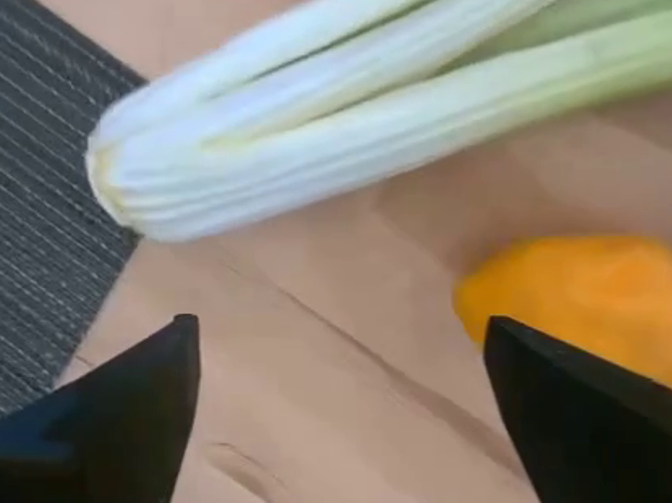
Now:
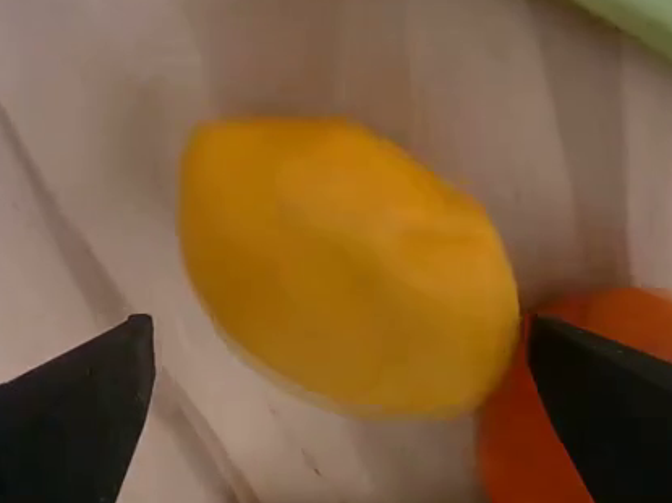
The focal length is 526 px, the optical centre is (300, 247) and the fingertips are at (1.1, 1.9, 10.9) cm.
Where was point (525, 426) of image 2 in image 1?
out of view
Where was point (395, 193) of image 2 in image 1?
[575, 263]
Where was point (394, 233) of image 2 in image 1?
[584, 285]
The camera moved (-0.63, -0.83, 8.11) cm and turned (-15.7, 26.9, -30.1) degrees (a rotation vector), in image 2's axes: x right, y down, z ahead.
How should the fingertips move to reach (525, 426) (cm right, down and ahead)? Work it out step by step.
Match in image 1: out of view, so can't triangulate
Depth by eye ≈ 13.2 cm
Right of the camera = (x - centre x) · depth / focal length = (525 - 300) · 13.2 / 526 = 5.6 cm
Down from the camera = (y - centre y) · depth / focal length = (426 - 247) · 13.2 / 526 = 4.5 cm
From the fingertips = (right, down, depth) - fingertips = (5.6, 4.5, 13.2) - (1.1, 1.9, 10.9) = (4.5, 2.6, 2.3) cm
Between the fingers? no
